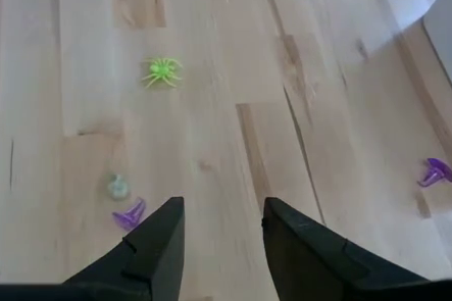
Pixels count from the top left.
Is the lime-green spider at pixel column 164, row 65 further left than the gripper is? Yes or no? yes
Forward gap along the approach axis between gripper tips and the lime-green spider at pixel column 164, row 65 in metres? 0.180 meters
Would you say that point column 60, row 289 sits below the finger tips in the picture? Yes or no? yes
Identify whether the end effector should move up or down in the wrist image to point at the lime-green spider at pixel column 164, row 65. up
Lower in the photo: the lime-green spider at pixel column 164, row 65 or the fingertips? the fingertips
